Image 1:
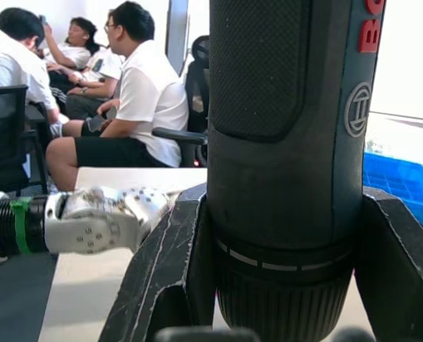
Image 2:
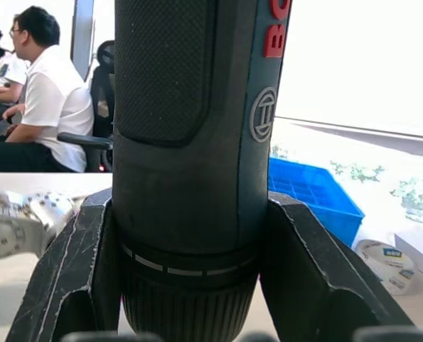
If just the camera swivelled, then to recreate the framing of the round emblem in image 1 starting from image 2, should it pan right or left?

left

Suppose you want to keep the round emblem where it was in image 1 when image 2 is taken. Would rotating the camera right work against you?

yes

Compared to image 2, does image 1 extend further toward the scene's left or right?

left

